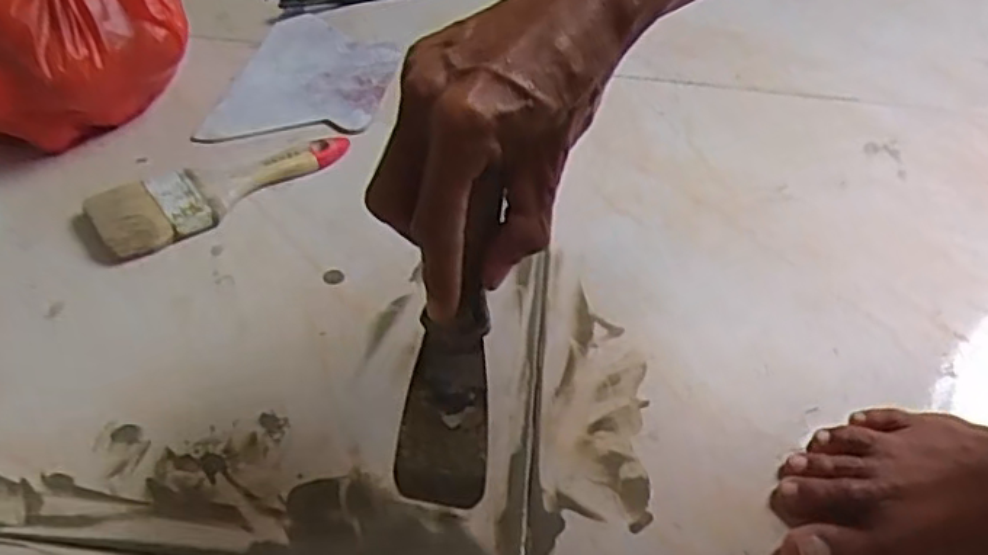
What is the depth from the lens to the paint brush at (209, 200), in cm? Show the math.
Opposite edges: (96, 233), (349, 148)
Actual size across the line of sight ≈ 19.4 cm
Apparent size = √((349 - 96)² + (233 - 148)²) = 267 px
Focal length ≈ 810 px
Depth = focal length · actual size / apparent size = 810 · 19.4 / 267 = 58.9 cm
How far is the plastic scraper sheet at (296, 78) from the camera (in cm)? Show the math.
Opposite edges: (192, 138), (401, 53)
Actual size across the line of sight ≈ 19.8 cm
Apparent size = √((401 - 192)² + (138 - 53)²) = 226 px
Depth = focal length · actual size / apparent size = 810 · 19.8 / 226 = 71.0 cm
